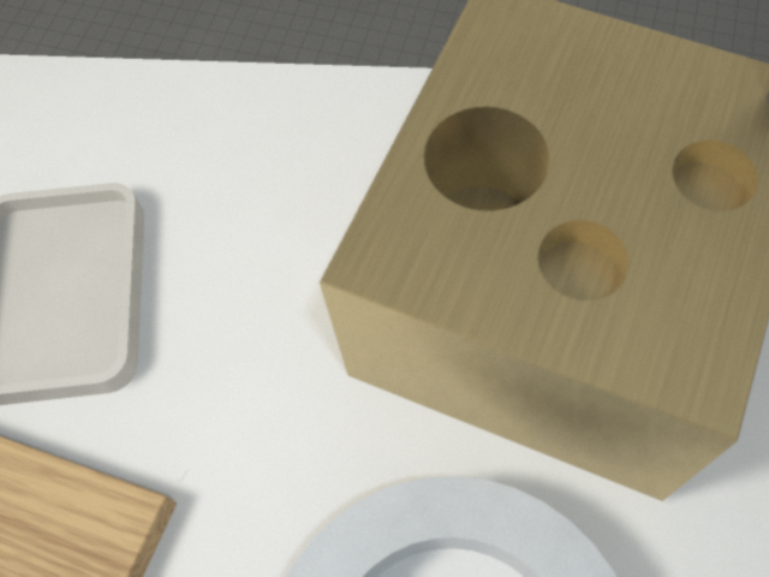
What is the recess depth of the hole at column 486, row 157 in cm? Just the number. 5
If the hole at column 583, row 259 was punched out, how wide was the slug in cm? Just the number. 3
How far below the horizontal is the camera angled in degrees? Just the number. 64
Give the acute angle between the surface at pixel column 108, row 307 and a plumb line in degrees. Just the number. 90
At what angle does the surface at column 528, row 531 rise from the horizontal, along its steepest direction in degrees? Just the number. 0
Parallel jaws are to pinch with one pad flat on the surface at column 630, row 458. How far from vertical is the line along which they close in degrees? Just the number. 90
